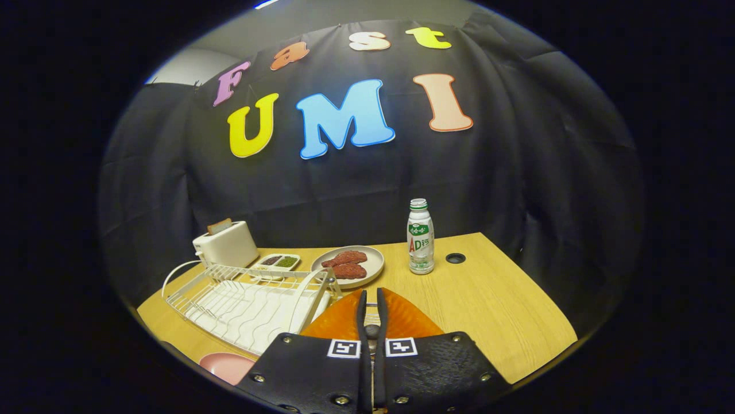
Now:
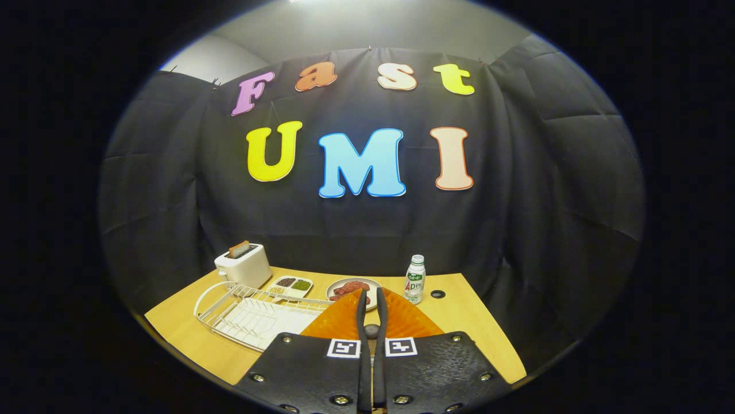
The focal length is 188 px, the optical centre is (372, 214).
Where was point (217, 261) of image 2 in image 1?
[194, 241]
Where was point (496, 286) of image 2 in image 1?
[526, 246]
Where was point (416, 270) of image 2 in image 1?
[418, 219]
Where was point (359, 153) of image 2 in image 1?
[338, 107]
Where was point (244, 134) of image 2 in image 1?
[225, 119]
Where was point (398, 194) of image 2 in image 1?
[387, 139]
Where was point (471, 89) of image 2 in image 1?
[447, 44]
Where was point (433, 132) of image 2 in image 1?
[416, 79]
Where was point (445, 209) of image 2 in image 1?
[446, 153]
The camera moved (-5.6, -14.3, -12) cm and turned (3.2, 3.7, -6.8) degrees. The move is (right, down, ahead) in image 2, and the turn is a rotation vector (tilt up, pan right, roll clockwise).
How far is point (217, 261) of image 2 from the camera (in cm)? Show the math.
In image 1: (194, 241)
Lens distortion: too large to triangulate
Depth by eye ≈ 47.5 cm
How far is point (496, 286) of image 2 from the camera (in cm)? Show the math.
In image 1: (526, 246)
Lens distortion: too large to triangulate
Depth by eye ≈ 75.3 cm
